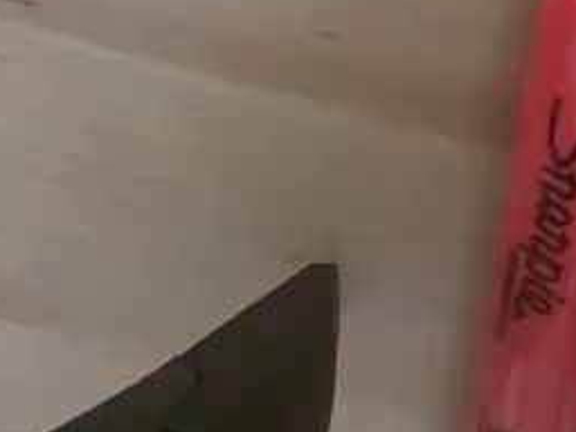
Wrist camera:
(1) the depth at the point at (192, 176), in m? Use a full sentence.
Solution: Looking through the camera, the point at (192, 176) is about 0.106 m away.
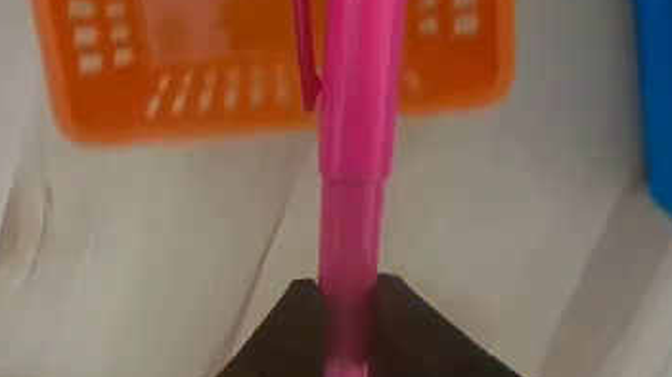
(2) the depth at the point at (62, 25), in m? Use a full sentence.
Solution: Looking through the camera, the point at (62, 25) is about 0.141 m away.
